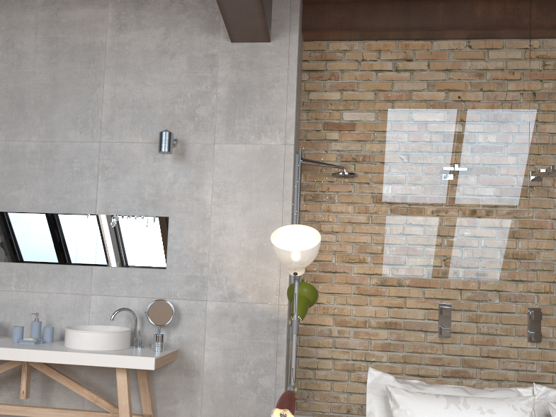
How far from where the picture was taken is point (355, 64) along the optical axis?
384 centimetres

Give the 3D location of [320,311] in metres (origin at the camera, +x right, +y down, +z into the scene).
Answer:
(0.25, 0.61, 3.70)

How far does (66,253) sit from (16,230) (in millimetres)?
433

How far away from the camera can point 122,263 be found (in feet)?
14.8

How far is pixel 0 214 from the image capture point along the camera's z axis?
466 centimetres

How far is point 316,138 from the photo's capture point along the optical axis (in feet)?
12.5

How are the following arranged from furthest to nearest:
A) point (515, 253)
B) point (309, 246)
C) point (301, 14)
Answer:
point (301, 14) → point (515, 253) → point (309, 246)

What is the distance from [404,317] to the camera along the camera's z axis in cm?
365

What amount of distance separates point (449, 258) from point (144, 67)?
8.50 ft

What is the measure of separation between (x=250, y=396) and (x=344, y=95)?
2131 mm

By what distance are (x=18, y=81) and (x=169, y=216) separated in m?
1.60

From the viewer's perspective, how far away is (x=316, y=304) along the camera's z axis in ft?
12.2

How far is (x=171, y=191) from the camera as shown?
14.9 ft

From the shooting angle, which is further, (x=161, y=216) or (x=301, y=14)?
(x=161, y=216)

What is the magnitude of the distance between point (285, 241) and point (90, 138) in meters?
2.05

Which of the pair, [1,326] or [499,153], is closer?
[499,153]

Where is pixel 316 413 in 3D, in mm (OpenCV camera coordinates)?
(223, 1194, 3643)

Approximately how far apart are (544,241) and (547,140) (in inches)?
22.9

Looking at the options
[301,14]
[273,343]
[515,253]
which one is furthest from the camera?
[273,343]

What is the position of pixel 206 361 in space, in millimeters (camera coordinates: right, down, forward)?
(-503, 1076, 4377)

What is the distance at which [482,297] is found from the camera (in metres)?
3.61

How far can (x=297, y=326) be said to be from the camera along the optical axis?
335 cm

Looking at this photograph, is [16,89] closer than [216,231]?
No
